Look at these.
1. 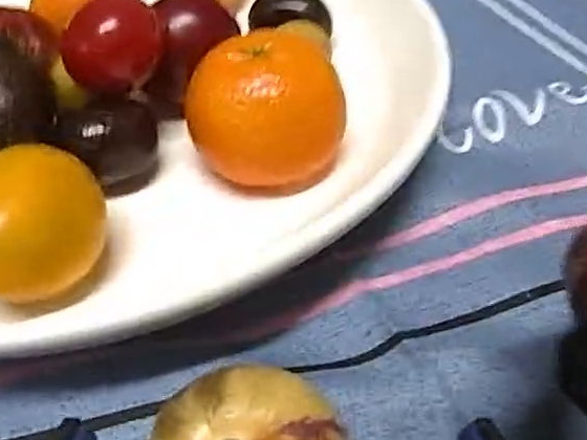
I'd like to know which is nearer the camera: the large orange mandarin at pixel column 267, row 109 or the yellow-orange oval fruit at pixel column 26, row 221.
The yellow-orange oval fruit is in front.
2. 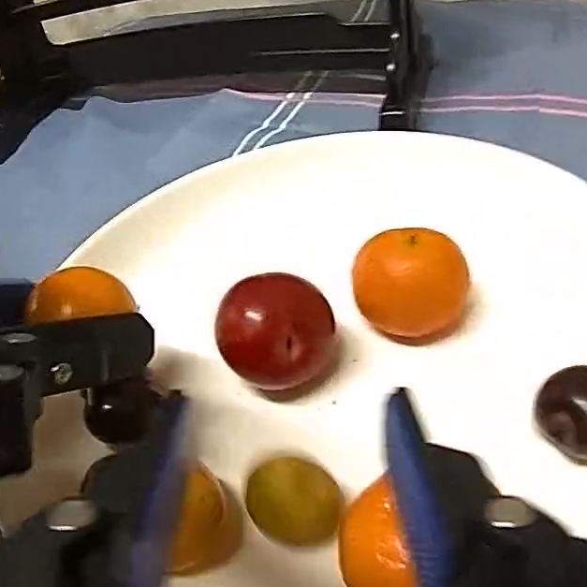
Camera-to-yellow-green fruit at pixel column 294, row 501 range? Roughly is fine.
Somewhere near 154 millimeters.
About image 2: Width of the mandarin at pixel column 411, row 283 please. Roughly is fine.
44 millimeters
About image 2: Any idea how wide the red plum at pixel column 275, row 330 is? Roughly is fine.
Just about 40 millimeters.
